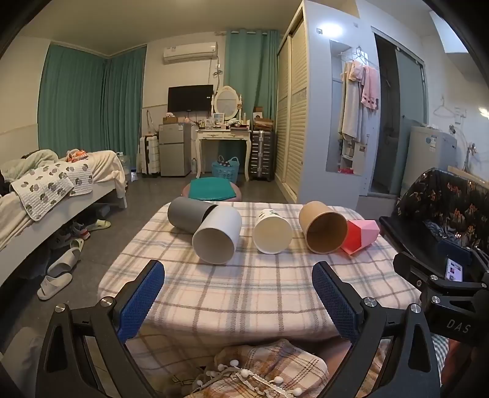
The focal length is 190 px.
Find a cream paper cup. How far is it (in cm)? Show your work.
Location: (272, 231)
Endpoints: (260, 251), (281, 216)
Apparent span = √((281 − 260)² + (251 − 216)²) = 41 px
Real span ≈ 7.4 cm
Depth = focal length × real span ÷ apparent span = 190 × 7.4 ÷ 41 = 34.3 cm
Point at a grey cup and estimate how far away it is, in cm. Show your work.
Location: (189, 213)
Endpoints: (186, 231), (194, 199)
Apparent span = √((194 − 186)² + (231 − 199)²) = 33 px
Real span ≈ 6.7 cm
Depth = focal length × real span ÷ apparent span = 190 × 6.7 ÷ 33 = 38.6 cm
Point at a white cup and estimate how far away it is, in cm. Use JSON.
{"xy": [218, 235], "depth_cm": 28.3}
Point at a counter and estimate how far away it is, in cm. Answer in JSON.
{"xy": [263, 294], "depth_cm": 24.5}
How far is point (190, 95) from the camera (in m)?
2.478
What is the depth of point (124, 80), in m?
2.382
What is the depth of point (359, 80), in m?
0.993
